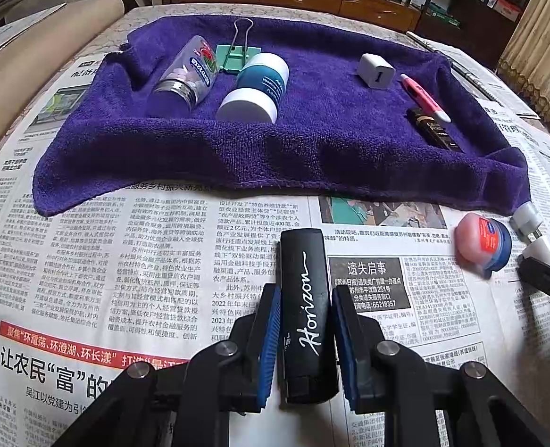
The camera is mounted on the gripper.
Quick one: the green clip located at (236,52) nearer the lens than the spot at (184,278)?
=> No.
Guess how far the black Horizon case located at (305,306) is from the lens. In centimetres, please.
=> Maybe 11.2 centimetres.
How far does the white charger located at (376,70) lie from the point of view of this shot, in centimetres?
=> The camera is 23.3 centimetres from the white charger located at (376,70).
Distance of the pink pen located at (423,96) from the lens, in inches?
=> Estimated at 9.4 inches.
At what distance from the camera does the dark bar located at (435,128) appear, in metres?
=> Roughly 0.208 metres.
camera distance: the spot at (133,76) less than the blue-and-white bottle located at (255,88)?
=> No.
